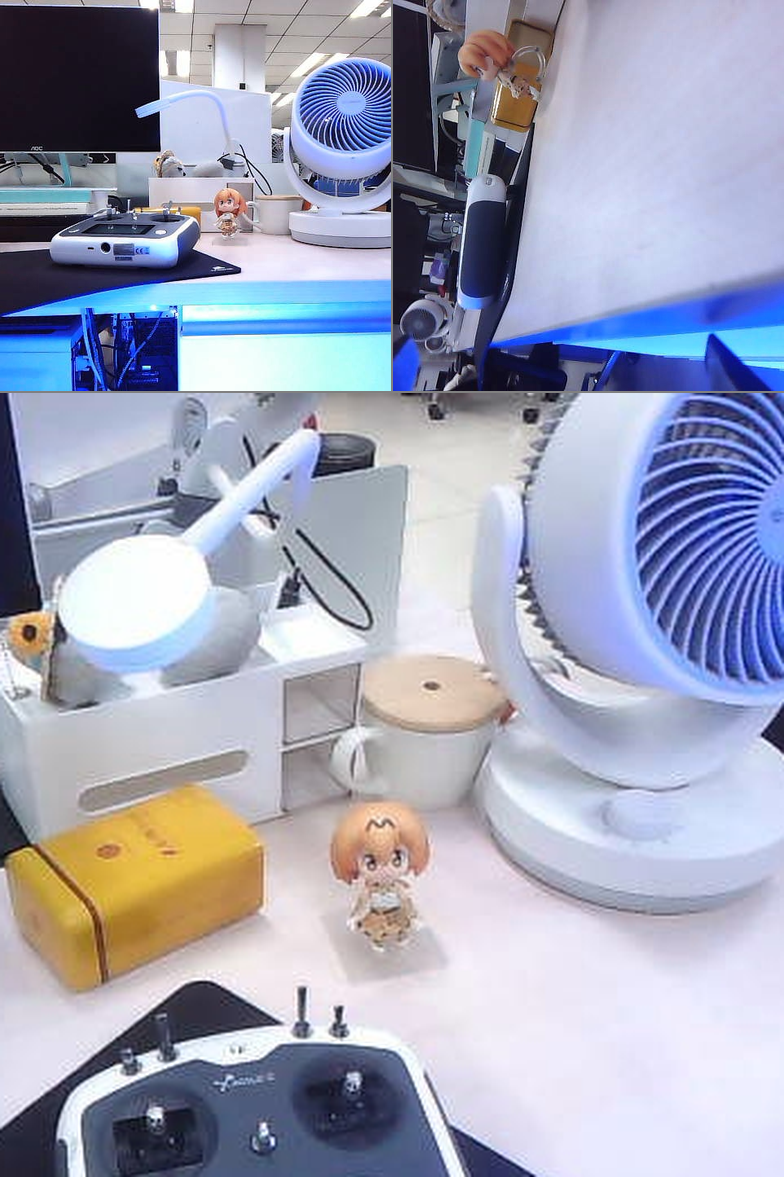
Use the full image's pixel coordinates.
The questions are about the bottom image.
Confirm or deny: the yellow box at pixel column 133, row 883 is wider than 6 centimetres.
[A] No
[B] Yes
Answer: [B]
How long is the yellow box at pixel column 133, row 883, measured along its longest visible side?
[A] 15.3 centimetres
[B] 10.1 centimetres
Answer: [A]
